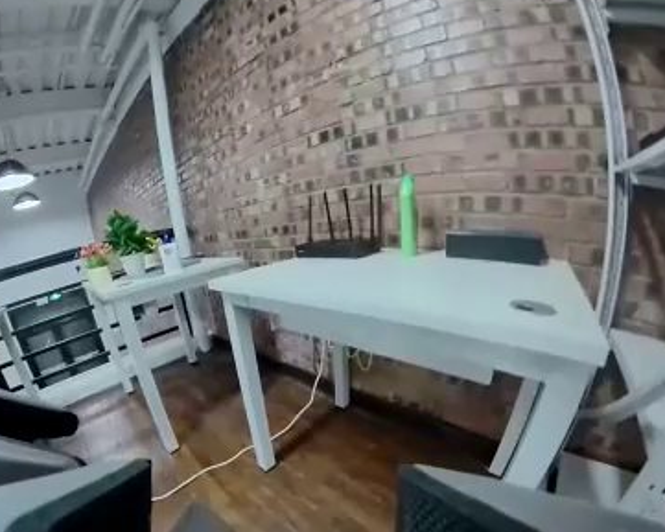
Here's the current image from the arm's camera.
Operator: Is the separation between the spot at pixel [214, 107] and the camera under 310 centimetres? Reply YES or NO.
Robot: YES.
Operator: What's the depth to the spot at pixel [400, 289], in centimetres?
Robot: Estimated at 50.1 centimetres.
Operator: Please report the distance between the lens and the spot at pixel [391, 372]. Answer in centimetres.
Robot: I'd estimate 112.1 centimetres.
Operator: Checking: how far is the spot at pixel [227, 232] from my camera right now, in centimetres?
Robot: Its depth is about 164.8 centimetres.
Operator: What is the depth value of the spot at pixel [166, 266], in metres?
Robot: 0.939 metres, roughly.
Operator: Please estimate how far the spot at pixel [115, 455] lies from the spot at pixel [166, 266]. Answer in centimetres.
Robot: Estimated: 93.1 centimetres.
